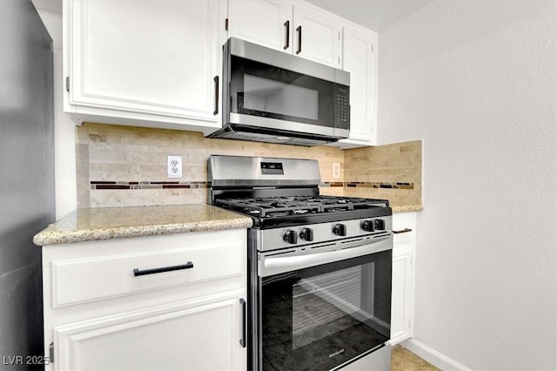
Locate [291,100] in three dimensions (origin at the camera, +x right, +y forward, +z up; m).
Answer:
(0.07, 1.55, 0.49)

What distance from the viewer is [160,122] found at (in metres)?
1.32

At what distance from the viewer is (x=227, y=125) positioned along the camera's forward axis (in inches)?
55.3

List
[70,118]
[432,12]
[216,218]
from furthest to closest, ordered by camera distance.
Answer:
1. [432,12]
2. [70,118]
3. [216,218]

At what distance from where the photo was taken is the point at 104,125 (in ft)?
4.70

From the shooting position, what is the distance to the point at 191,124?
1375mm

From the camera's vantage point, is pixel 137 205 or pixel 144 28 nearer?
pixel 144 28

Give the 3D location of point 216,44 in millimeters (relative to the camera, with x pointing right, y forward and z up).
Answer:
(-321, 1392, 725)

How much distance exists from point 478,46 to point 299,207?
1320 millimetres

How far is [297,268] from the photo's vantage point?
115cm

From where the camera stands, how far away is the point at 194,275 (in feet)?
3.30

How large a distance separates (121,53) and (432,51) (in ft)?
5.72

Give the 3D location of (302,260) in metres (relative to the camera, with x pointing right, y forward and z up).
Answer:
(0.10, 1.16, -0.32)

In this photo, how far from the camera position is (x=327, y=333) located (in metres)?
1.28

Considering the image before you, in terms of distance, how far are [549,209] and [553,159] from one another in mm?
221

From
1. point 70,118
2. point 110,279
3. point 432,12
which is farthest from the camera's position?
point 432,12

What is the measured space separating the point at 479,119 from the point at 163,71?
1646mm

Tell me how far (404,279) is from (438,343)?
0.41m

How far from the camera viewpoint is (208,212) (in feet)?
4.23

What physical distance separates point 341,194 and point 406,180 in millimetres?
565

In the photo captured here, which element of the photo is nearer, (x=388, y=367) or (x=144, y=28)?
(x=144, y=28)

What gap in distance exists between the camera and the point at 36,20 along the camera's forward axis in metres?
1.14
